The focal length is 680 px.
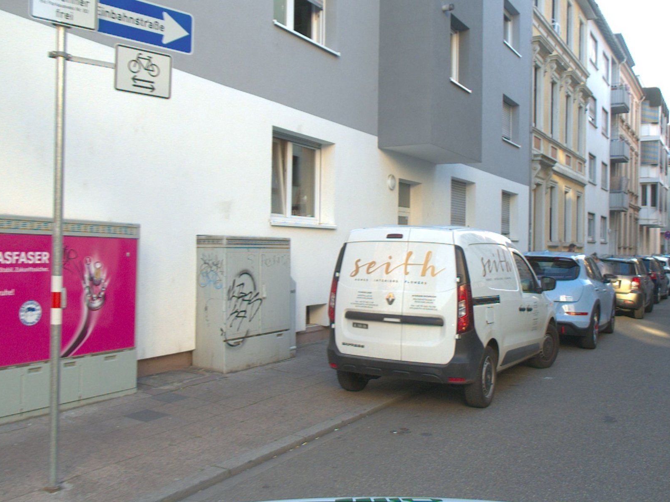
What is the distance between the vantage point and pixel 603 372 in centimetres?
877

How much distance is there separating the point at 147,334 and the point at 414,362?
3020 mm

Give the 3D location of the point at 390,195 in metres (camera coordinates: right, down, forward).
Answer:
(1.05, -1.01, 12.87)

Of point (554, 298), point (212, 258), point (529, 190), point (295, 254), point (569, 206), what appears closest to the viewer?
point (212, 258)

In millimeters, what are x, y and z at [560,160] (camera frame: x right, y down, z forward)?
(8839, -3359, 26215)

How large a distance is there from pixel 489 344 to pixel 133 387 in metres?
3.57

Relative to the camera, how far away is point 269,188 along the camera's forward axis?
9475 mm

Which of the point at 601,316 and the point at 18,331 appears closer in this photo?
the point at 18,331

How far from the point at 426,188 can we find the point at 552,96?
13.5m

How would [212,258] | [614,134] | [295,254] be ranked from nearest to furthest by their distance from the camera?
[212,258] < [295,254] < [614,134]

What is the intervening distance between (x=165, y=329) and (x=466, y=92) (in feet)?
26.9

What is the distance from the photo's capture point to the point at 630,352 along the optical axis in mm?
10652

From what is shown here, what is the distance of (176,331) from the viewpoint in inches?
313

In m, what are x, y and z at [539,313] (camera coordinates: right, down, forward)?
(2.58, 0.76, 8.48)

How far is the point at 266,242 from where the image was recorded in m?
8.72

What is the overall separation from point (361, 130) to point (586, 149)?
867 inches

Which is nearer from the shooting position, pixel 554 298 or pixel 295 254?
pixel 554 298

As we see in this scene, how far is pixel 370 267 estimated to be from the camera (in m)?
6.93

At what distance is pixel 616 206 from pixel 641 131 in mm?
14839

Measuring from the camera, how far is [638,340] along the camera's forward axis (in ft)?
39.7

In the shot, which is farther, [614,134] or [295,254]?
[614,134]

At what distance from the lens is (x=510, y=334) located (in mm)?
7371

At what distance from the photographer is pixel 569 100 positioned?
91.2 feet
